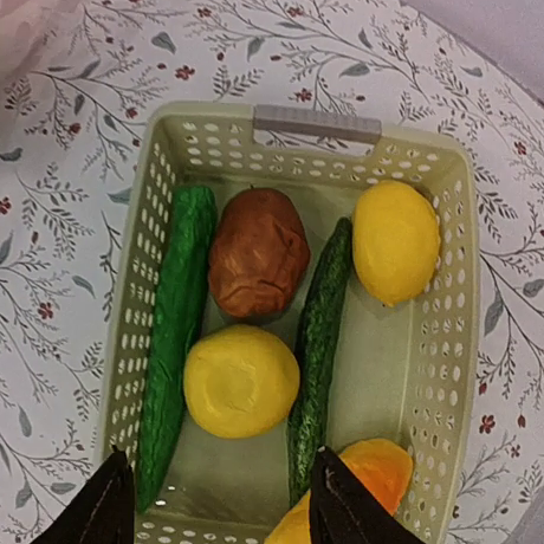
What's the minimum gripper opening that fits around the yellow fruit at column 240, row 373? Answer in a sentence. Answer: A grasp on the yellow fruit at column 240, row 373 requires a jaw opening of about 0.069m.
